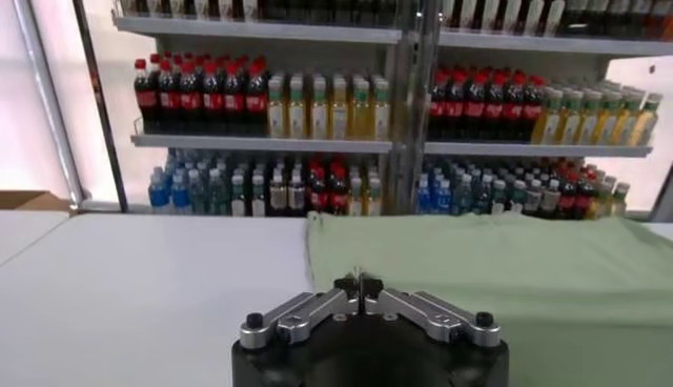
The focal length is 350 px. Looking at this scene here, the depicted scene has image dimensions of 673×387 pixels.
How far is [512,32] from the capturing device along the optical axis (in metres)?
1.136

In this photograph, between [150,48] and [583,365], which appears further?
[150,48]

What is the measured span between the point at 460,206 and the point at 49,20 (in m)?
1.953

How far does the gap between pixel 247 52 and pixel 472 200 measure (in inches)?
41.04

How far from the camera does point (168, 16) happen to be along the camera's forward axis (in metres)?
1.054

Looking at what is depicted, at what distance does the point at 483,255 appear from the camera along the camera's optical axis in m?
0.471

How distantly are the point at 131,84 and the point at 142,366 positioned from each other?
1.624m

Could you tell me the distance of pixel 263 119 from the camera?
1.182 m

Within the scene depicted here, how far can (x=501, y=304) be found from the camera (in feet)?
1.247

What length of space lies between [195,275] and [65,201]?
6.427 ft

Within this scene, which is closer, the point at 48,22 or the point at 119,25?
the point at 119,25

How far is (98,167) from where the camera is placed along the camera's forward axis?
6.001ft

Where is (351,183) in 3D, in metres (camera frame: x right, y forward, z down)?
(0.055, 1.273, -0.057)

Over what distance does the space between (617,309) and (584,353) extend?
0.097 metres

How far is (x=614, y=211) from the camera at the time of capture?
1.363m

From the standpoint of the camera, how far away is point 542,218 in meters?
1.381

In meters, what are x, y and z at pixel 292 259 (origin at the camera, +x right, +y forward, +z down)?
(-0.056, 0.443, 0.077)

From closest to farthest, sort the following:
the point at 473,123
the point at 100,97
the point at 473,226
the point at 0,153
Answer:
the point at 473,226 < the point at 100,97 < the point at 473,123 < the point at 0,153

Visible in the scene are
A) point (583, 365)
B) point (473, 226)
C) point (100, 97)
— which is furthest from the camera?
point (100, 97)

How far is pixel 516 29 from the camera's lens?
1146 millimetres

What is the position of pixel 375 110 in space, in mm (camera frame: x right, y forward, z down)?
(133, 1179, -298)

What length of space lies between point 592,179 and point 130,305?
154.3 cm
